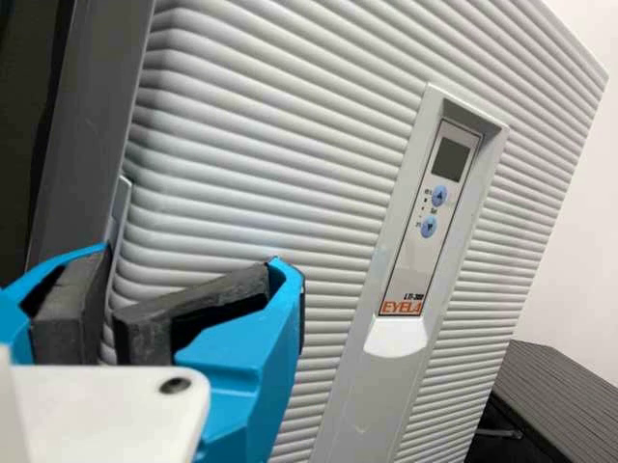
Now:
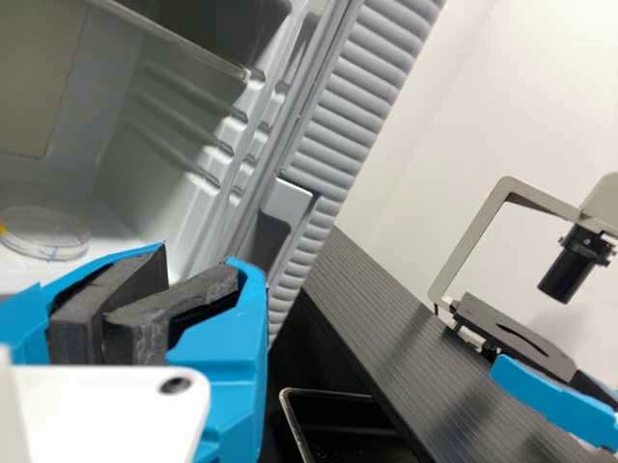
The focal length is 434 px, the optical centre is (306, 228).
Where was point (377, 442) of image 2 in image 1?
out of view
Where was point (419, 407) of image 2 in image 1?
out of view
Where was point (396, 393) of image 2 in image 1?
out of view
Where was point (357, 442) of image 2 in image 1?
out of view
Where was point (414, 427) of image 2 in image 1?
out of view
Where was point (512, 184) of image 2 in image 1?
out of view
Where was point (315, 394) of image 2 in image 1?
out of view
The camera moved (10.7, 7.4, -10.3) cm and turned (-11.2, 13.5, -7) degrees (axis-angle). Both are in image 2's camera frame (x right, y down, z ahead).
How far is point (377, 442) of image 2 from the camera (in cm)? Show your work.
In image 1: out of view, so can't triangulate
Estimated depth ≈ 57.0 cm
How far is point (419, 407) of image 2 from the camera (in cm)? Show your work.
In image 1: out of view, so can't triangulate
Estimated depth ≈ 40.7 cm
